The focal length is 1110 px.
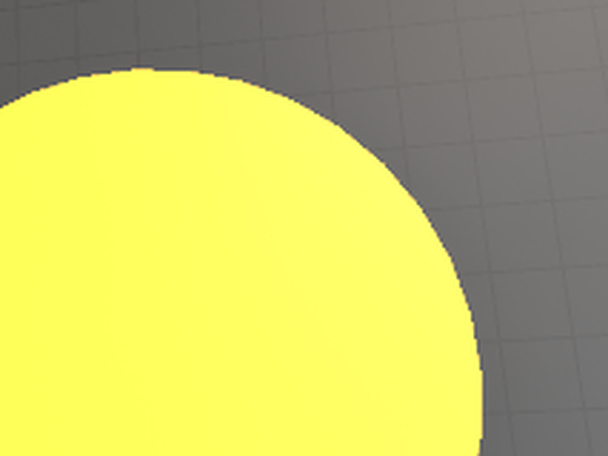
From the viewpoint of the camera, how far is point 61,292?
0.578ft

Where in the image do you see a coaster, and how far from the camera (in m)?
(149, 354), 0.174 m

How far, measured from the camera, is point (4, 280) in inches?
6.96

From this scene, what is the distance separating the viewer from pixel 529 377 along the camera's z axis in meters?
0.18

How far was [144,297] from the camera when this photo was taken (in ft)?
0.58
